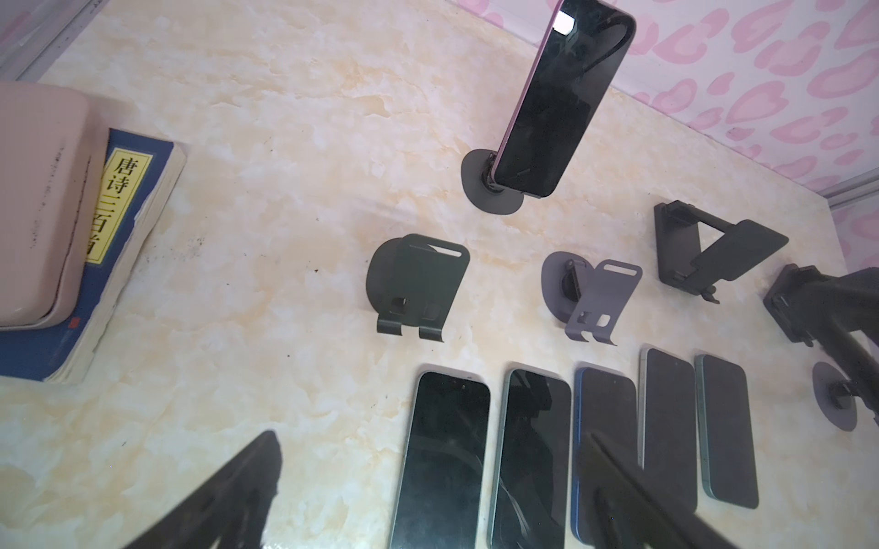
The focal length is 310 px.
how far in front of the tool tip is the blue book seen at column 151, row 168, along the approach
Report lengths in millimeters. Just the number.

202

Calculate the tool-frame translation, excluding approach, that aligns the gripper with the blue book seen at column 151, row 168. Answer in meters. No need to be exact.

left by 0.22, up by 0.05

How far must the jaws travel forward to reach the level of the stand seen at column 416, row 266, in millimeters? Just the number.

151

